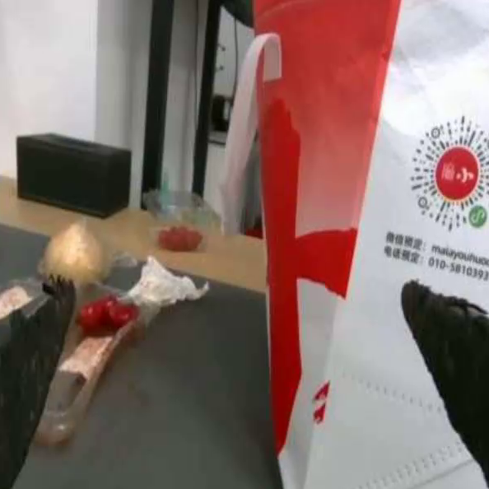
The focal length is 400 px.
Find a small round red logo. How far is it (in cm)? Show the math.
Location: (458, 173)
Edges: (435, 173), (478, 173)
Span in pixels = 478 - 435 = 43 px
True span: about 2.2 cm
Depth = focal length * true span / span in pixels = 400 * 2.2 / 43 = 20.5 cm
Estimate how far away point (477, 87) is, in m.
0.215
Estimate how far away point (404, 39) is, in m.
0.219
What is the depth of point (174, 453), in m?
0.323
